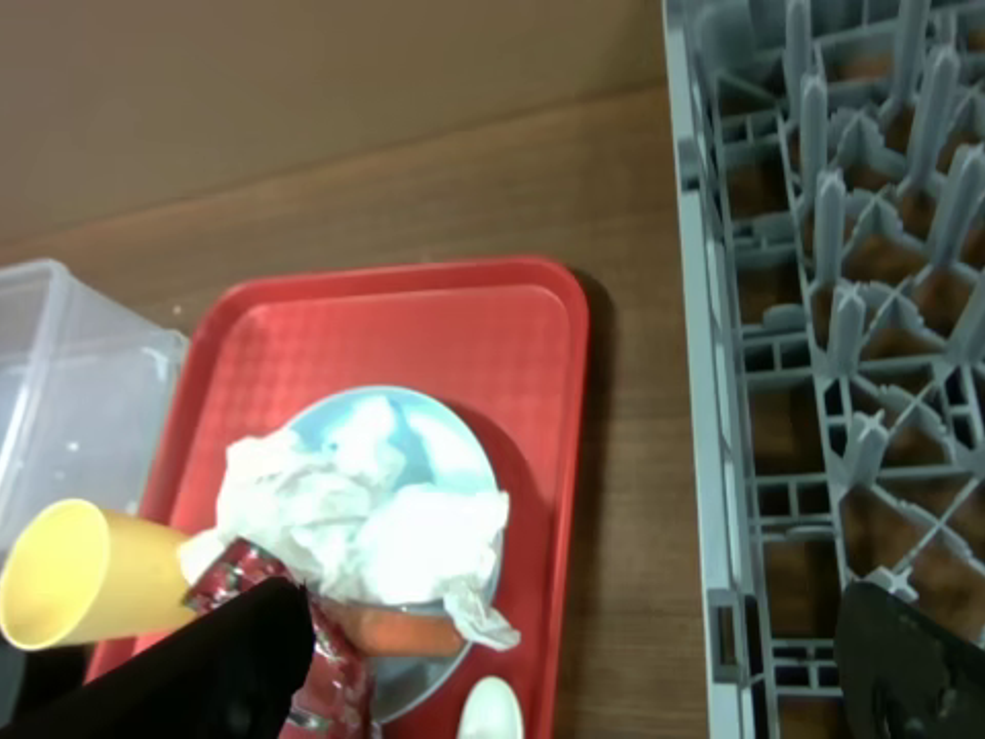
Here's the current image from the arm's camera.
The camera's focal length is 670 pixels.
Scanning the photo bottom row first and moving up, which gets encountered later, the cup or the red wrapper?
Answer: the cup
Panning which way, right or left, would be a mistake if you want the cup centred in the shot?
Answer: right
